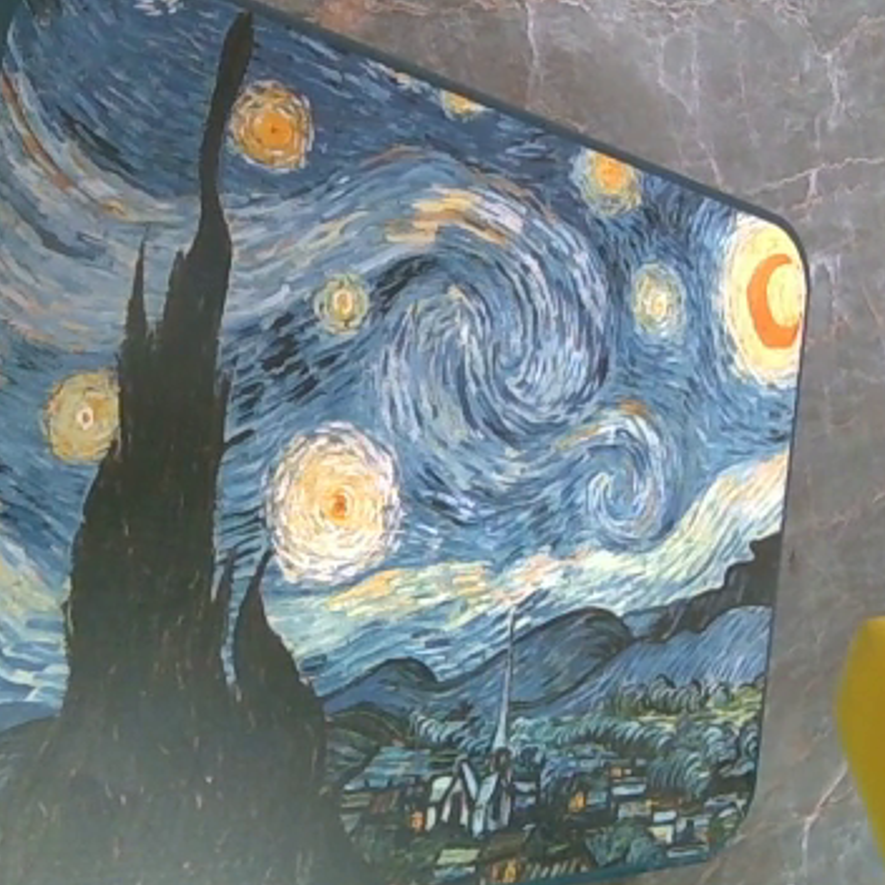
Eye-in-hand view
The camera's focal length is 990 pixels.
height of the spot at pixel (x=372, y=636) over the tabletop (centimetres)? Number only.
7.5

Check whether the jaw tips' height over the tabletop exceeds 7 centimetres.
Yes.

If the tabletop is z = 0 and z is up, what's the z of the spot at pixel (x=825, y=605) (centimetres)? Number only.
0.0

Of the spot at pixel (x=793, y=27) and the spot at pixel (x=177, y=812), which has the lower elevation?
spot at pixel (x=793, y=27)

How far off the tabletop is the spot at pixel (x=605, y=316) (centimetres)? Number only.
7.5

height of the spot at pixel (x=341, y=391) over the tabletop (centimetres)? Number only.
7.5

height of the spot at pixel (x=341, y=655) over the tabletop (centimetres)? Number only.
7.4

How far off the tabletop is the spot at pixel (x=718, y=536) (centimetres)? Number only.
7.5

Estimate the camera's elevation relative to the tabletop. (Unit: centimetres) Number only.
19.5

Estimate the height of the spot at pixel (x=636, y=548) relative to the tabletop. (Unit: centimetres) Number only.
7.5

